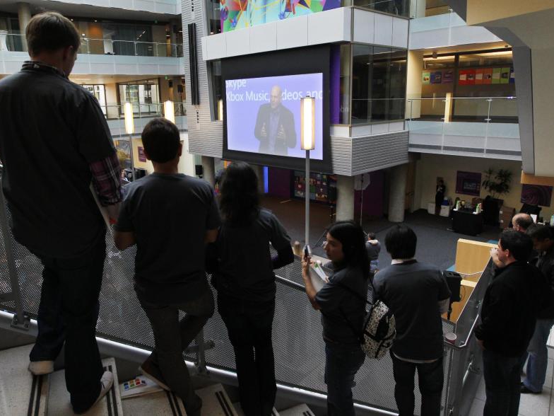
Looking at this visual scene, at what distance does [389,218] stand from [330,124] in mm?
5116

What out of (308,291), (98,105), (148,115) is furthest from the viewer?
(148,115)

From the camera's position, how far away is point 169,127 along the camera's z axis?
1.88m

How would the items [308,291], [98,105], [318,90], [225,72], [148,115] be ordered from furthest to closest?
[148,115], [225,72], [318,90], [308,291], [98,105]

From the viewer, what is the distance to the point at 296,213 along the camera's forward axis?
58.7ft

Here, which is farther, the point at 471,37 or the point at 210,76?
the point at 210,76

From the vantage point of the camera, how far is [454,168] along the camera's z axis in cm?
1610

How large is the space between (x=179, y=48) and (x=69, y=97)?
23853mm

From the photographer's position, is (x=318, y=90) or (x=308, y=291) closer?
(x=308, y=291)

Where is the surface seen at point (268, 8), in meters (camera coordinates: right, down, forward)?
(-0.27, -6.48, 13.79)

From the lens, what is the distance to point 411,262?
8.76ft

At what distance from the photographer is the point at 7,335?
2.23 m

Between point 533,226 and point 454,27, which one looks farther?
point 454,27

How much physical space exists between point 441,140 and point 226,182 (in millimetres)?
12981

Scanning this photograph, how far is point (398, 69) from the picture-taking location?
14.1 meters

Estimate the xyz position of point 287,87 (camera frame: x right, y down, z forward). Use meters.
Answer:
(0.33, -3.94, 13.88)

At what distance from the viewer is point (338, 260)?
7.83 ft

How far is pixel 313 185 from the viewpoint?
1850 centimetres

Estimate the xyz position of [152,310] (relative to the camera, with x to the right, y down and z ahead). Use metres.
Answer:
(-0.59, 0.48, 1.99)

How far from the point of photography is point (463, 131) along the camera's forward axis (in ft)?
42.8

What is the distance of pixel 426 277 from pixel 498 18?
1661mm

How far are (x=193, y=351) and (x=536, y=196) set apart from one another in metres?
15.0

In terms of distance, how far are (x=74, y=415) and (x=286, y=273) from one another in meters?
2.37
